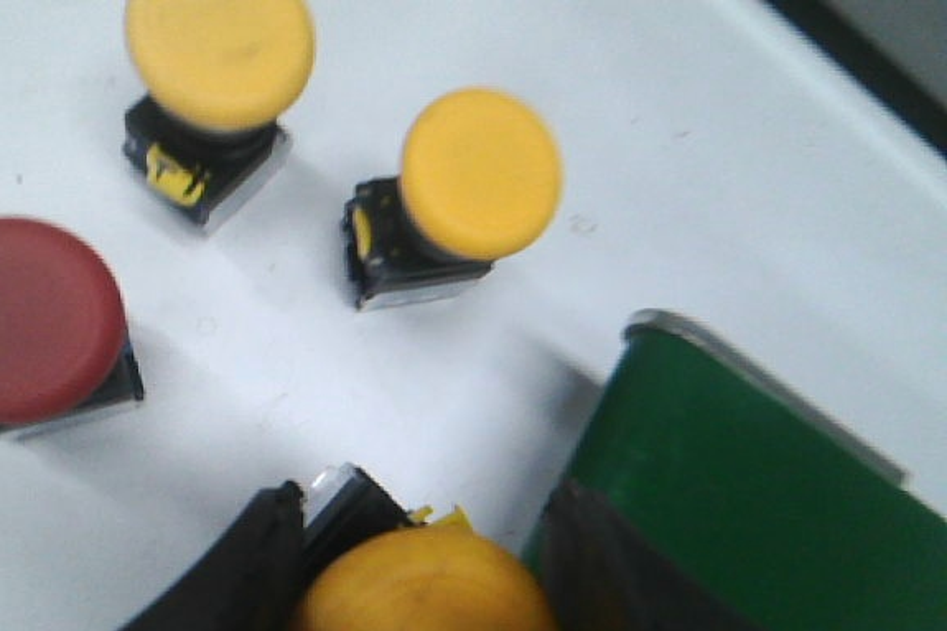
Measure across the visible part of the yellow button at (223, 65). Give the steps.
Actual size ≈ 3.5 cm
Edges: (137, 65), (312, 65)
Apparent size = 312 - 137 = 175 px
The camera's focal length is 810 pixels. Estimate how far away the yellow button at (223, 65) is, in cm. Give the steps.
Distance from the camera = focal length × actual size / apparent size = 810 × 3.5 / 175 = 16.2 cm
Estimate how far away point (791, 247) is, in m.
0.30
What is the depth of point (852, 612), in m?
0.20
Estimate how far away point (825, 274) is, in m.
0.30
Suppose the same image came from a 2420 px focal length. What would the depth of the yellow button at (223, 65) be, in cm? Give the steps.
Distance from the camera = focal length × actual size / apparent size = 2420 × 3.5 / 175 = 48.4 cm
